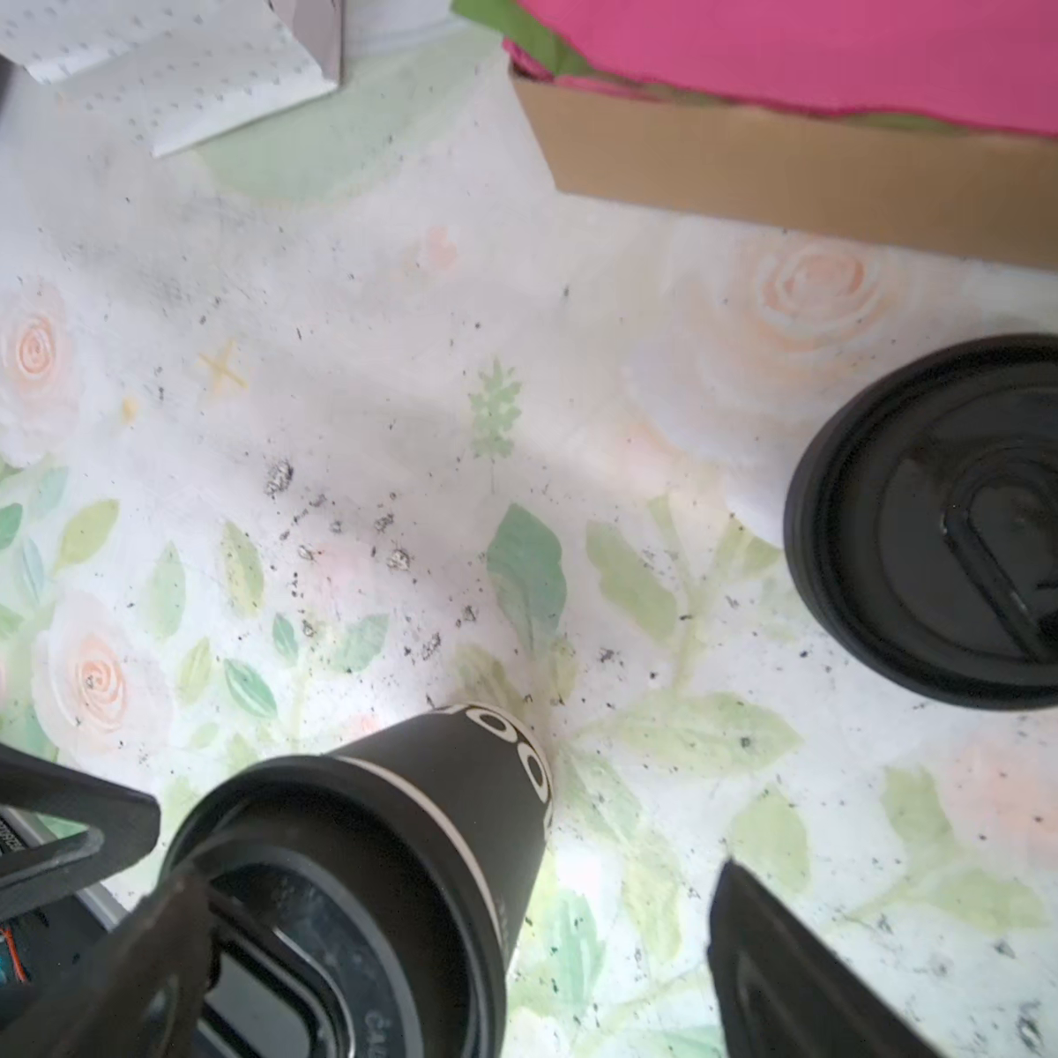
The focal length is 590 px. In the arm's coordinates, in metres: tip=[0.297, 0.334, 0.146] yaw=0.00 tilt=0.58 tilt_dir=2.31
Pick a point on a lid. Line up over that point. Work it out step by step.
Lid: at (1012, 494)
Going straight down, the gripper lands at: (610, 683)
Offset right in the picture ≈ 0.101 m
Offset up in the picture ≈ 0.062 m
Picture right, in the arm's axes = (cos(yaw), sin(yaw)) = (cos(0.00), sin(0.00)) = (1.000, 0.000)
Picture up, in the arm's axes = (-sin(yaw), cos(yaw)) = (0.000, 1.000)
Move = offset right × picture right + offset up × picture up = 0.101 × (1.000, 0.000) + 0.062 × (0.000, 1.000) = (0.101, 0.062) m
Goal = tip + move = (0.297, 0.334) + (0.101, 0.062) = (0.398, 0.396) m
Distance to move = √(0.101² + 0.062²) = 0.119 m
Already lined up (within 0.02 m)? 0.119 ≥ 0.02, so no
